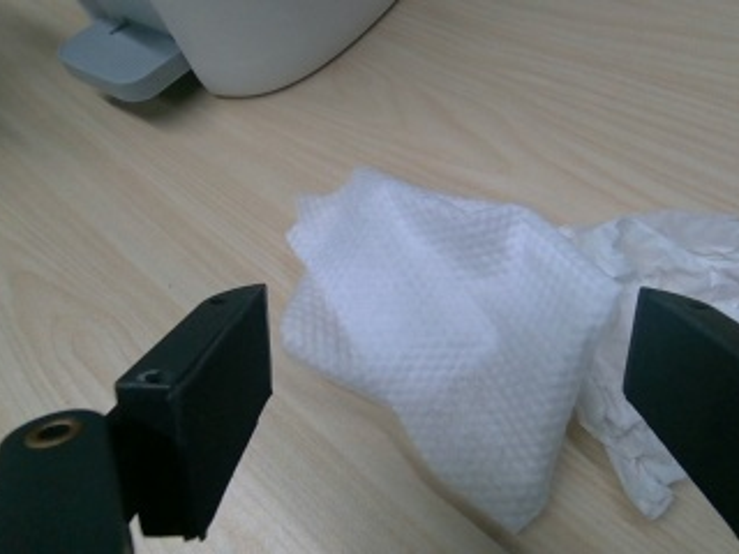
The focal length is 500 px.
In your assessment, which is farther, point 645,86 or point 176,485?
point 645,86

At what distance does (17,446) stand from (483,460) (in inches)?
4.62

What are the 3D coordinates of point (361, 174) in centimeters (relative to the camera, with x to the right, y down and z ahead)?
(-0.3, -4.1, 20.2)

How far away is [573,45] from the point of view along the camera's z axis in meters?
0.25

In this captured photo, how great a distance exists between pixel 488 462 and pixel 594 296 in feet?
0.19

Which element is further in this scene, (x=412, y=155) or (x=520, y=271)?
(x=412, y=155)

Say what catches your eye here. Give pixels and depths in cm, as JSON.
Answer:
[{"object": "crumpled white tissue", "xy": [465, 335], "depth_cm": 16.0}]

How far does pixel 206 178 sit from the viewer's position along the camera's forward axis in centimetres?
23.9

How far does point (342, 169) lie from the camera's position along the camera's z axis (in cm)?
22.8

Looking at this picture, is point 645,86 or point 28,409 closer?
point 28,409

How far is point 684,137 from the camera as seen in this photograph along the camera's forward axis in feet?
0.67

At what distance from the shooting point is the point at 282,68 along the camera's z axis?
25.3cm

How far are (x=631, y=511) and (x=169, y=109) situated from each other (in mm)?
273

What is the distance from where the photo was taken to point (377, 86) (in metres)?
0.26

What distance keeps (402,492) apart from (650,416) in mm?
87

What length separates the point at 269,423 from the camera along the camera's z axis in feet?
0.57

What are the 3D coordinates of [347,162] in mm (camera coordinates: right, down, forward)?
(-10, -52, 230)

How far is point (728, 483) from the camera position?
0.07 metres
